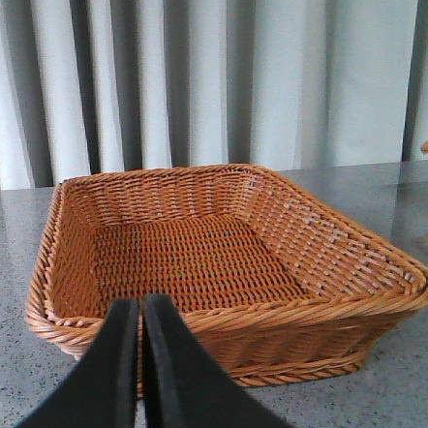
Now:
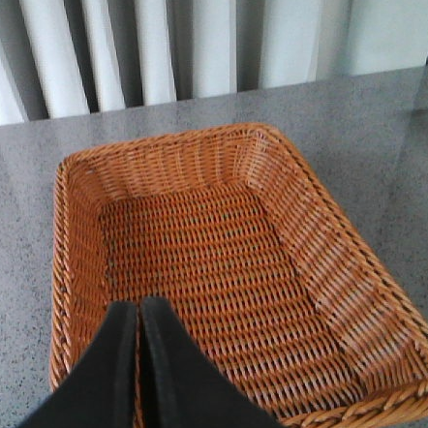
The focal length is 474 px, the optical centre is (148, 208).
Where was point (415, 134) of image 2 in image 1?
[396, 197]
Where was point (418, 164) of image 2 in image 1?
[400, 213]
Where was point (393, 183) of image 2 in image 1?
[378, 224]
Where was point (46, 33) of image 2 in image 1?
[61, 109]
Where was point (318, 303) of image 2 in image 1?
[306, 284]
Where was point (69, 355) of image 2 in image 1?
[49, 274]
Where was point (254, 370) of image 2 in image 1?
hidden
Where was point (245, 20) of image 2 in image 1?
[235, 112]
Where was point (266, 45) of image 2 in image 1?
[255, 134]
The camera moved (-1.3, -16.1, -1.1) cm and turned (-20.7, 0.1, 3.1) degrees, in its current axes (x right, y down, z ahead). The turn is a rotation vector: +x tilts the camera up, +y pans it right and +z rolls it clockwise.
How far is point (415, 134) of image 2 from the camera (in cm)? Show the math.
Same point in image 1: (396, 197)
Lens distortion: small
With the camera's turn undone = (396, 197) rotated by (20.7, -0.1, -3.1) degrees = (410, 1)
Shift in y = 1 - 134 = -133 px
Pixels from centre = 1 - 208 = -207 px
Depth = (focal length · move down - pixels from centre · move ahead) / shift = (474 · (-16.1) - (-207) · (-1.1)) / (-133) = (-7631.4 - 227.7) / (-133) = -7859.1 / (-133) = 59.1 cm
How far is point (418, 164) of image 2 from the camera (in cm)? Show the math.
Same point in image 1: (400, 213)
Lens distortion: small
With the camera's turn undone = (400, 213) rotated by (20.7, -0.1, -3.1) degrees = (412, 20)
Shift in y = 20 - 164 = -144 px
Pixels from centre = 20 - 208 = -188 px
Depth = (focal length · move down - pixels from centre · move ahead) / shift = (474 · (-16.1) - (-188) · (-1.1)) / (-144) = (-7631.4 - 206.8) / (-144) = -7838.2 / (-144) = 54.4 cm
